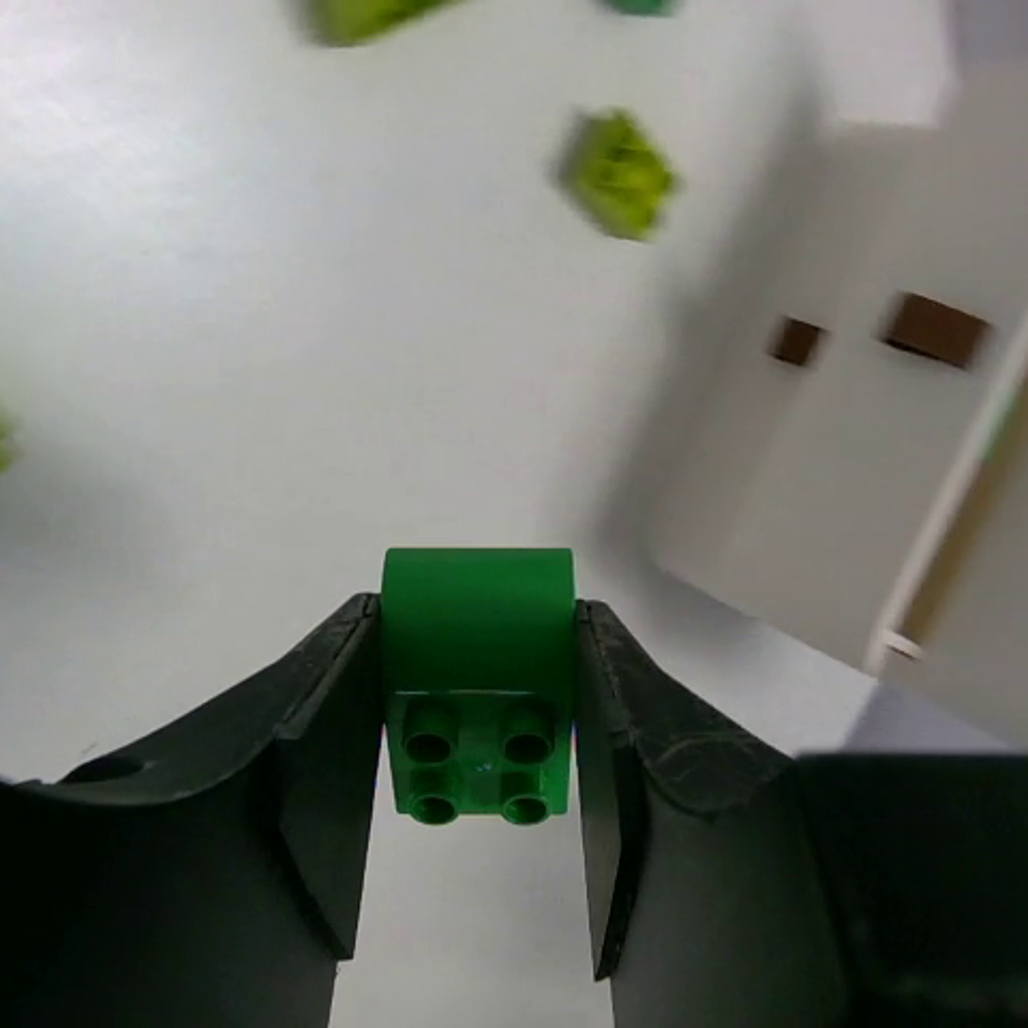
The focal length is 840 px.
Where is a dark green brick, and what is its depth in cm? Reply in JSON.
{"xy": [476, 707], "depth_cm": 13.8}
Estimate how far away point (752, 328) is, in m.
0.45
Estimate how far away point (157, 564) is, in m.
0.28
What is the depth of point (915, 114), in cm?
49.3
